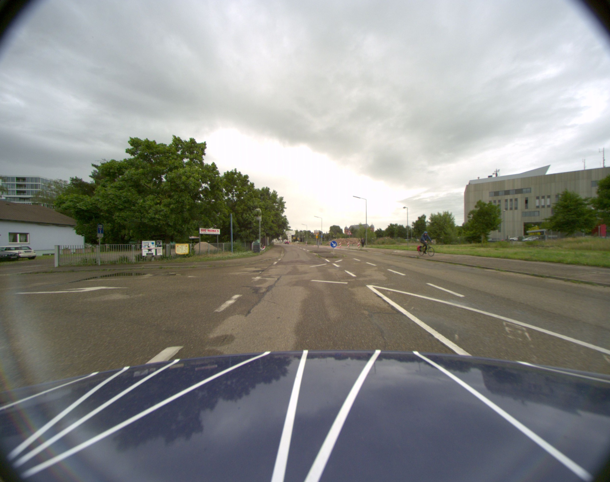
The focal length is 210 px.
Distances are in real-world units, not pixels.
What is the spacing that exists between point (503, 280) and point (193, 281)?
472 inches

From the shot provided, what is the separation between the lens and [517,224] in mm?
79462

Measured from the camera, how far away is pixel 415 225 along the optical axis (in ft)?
146

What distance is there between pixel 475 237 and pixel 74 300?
64.1 metres

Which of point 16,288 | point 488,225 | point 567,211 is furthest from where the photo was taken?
point 567,211

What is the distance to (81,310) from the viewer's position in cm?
561

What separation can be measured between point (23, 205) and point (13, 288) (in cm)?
3857

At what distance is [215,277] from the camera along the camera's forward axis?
1008 cm

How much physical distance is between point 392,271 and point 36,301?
1304cm

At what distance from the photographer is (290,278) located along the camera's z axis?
925cm

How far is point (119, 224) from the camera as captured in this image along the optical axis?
52.1 feet

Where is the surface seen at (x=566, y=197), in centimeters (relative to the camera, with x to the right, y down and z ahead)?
(4135, -733, 3400)

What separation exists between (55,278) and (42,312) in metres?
8.17

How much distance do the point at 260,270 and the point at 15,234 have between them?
35.5 m

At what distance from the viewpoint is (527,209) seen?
77.9 m

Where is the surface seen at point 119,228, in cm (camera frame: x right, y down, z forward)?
(-1378, -111, 1581)

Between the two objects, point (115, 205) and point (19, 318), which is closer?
point (19, 318)

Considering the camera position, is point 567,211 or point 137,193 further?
point 567,211

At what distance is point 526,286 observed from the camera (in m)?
6.82

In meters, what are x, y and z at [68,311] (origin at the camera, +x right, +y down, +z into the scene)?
(-6.16, 1.75, 5.55)

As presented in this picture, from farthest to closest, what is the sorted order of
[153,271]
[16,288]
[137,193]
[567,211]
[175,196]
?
[567,211] > [137,193] > [175,196] > [153,271] > [16,288]

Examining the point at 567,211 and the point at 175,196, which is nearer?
the point at 175,196

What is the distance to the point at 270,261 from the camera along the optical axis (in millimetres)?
17063
